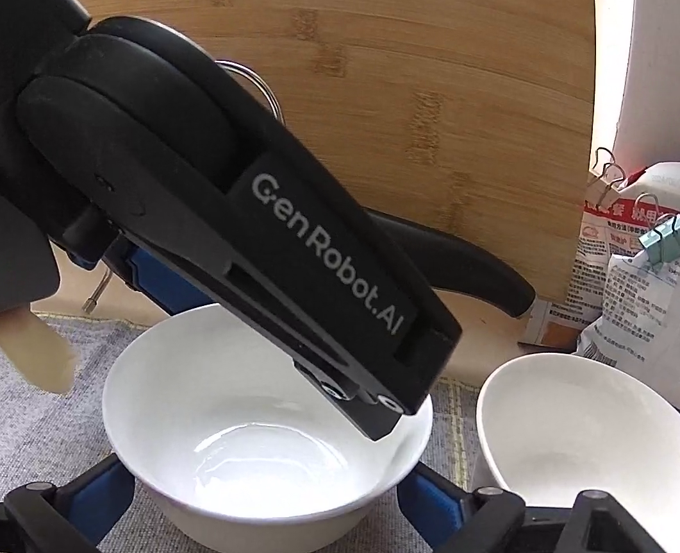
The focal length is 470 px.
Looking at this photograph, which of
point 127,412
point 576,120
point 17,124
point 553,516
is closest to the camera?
point 17,124

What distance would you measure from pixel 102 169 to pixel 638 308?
0.913 feet

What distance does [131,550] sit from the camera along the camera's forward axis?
0.447ft

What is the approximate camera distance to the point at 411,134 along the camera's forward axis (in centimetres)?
24.2

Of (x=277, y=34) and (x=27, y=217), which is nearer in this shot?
(x=27, y=217)

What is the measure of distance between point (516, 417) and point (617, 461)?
57 millimetres

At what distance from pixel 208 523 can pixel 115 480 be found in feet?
0.099

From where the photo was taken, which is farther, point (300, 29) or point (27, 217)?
point (300, 29)

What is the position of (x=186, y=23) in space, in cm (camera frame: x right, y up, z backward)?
(-8.1, 15.1, -23.9)

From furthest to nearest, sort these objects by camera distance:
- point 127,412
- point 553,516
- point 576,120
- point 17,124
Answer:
point 576,120, point 127,412, point 553,516, point 17,124

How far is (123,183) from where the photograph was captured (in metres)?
0.064

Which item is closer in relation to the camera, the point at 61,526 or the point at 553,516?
the point at 61,526

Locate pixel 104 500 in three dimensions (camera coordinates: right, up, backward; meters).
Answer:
(-0.058, -0.055, -0.098)

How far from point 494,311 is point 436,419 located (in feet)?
0.440

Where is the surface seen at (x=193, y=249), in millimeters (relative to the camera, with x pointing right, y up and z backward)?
(-22, 5, -71)

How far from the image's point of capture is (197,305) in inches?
7.46

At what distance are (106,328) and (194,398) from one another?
0.111 m

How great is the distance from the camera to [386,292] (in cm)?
7.6

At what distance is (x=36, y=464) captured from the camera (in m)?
0.158

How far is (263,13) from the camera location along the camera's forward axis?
0.779ft

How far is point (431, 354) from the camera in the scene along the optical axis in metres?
0.082

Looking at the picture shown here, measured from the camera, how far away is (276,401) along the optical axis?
0.639 feet

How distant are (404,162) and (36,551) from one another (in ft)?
0.757
